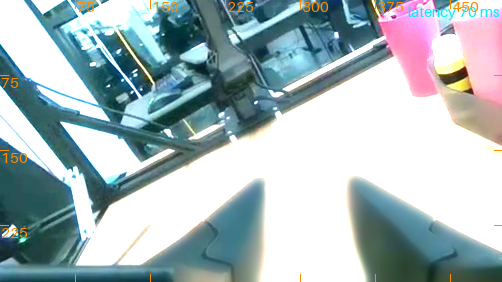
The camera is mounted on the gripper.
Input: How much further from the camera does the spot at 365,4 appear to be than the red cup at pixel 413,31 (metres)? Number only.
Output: 2.24
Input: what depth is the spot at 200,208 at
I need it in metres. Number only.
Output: 0.56
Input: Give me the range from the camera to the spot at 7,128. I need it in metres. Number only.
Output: 3.62
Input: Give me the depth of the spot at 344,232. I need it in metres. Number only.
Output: 0.35
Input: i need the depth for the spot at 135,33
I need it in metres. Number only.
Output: 3.85
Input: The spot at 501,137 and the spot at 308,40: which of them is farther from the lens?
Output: spot at 308,40
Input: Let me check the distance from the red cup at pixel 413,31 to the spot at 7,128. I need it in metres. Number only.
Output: 4.10
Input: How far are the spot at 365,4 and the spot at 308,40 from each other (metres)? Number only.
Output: 1.19
